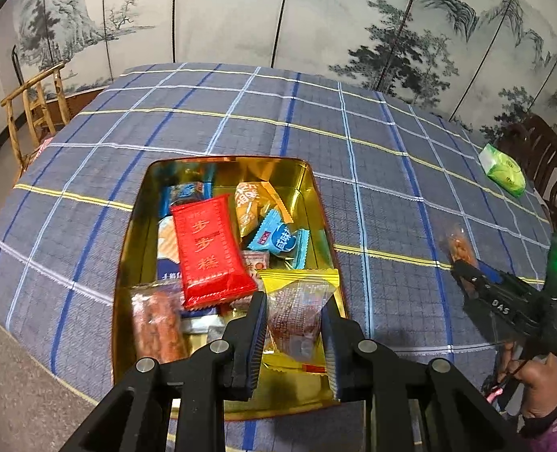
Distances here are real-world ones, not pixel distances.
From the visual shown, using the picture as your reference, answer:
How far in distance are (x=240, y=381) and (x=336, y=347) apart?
0.033 metres

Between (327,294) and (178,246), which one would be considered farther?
(178,246)

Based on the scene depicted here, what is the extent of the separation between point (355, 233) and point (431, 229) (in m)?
0.128

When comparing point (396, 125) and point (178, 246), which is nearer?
point (178, 246)

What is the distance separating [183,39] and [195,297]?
1.242 metres

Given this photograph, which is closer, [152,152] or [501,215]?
[152,152]

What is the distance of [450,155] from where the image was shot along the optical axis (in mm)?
447

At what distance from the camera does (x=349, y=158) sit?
364 mm

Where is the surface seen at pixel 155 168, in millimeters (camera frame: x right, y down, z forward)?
(-132, -63, 239)

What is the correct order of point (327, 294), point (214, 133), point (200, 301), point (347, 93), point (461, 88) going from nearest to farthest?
point (327, 294) → point (200, 301) → point (214, 133) → point (347, 93) → point (461, 88)

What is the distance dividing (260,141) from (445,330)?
0.356 meters

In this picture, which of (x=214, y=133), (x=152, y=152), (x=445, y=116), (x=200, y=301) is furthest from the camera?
(x=445, y=116)

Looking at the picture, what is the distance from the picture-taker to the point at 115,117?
0.372 m

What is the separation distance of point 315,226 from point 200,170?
13.9 cm

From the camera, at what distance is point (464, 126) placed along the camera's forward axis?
41.41 inches

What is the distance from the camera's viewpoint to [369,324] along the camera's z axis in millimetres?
219

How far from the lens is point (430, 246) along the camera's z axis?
28.6 centimetres

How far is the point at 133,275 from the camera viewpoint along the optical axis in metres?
0.192

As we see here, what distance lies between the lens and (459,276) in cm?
26.4

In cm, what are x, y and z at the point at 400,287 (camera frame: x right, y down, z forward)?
(13.5, 6.8, 24.7)

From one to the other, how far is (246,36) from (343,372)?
122.1 centimetres

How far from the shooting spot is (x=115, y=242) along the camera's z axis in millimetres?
234

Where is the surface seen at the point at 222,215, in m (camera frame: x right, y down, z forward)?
(-0.052, -0.010, 0.227)
